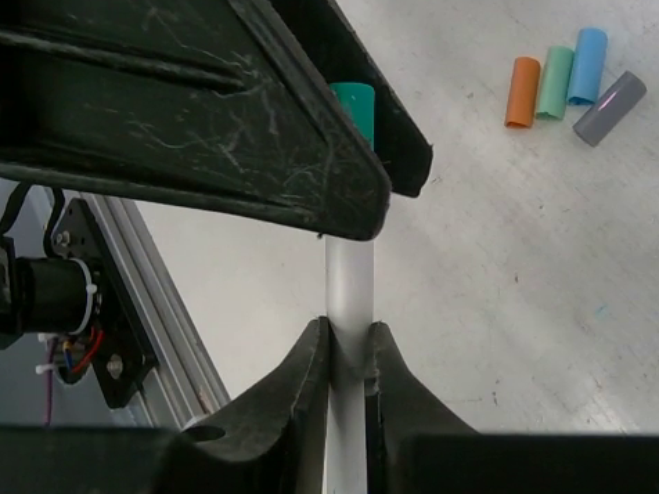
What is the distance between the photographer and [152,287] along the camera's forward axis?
448 millimetres

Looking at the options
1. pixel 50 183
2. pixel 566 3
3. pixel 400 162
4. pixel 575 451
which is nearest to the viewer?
pixel 575 451

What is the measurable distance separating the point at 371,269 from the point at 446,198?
0.144 metres

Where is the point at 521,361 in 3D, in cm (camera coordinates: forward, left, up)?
(23.9, -8.8, -5.2)

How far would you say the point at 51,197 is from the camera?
0.578m

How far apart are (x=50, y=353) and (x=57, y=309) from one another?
0.406 ft

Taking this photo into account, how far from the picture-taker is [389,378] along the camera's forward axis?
0.330 ft

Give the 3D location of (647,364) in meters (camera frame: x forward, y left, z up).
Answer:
(0.204, -0.127, -0.047)

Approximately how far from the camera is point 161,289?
440 millimetres

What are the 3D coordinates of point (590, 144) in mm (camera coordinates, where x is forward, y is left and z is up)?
(224, -111, 44)

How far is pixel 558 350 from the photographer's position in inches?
8.98

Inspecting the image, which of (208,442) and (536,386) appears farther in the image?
(536,386)

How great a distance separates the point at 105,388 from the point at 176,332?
9.8 cm

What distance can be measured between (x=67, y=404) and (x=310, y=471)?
19.78 inches

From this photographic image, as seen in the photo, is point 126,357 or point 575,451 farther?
point 126,357

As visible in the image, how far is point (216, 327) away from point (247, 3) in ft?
1.027

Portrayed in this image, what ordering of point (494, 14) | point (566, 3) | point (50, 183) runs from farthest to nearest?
point (494, 14)
point (566, 3)
point (50, 183)

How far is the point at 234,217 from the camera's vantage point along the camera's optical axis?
1.262 feet

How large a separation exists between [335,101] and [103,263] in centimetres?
42.9

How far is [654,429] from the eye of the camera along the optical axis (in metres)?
0.200

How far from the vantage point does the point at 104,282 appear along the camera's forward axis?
0.478m

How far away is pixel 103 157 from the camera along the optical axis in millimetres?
110
